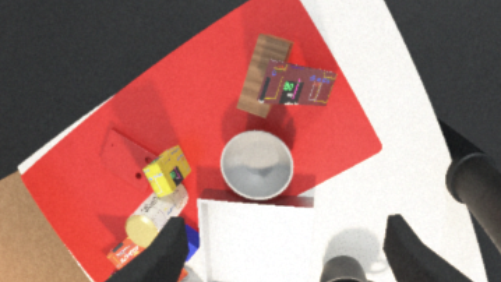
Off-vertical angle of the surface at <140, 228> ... 89 degrees
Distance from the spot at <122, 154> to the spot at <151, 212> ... 6 inches
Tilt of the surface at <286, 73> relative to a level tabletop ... 56 degrees
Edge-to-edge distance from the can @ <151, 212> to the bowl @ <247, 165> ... 3 inches
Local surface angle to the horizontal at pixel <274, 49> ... 0 degrees
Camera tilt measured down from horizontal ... 70 degrees
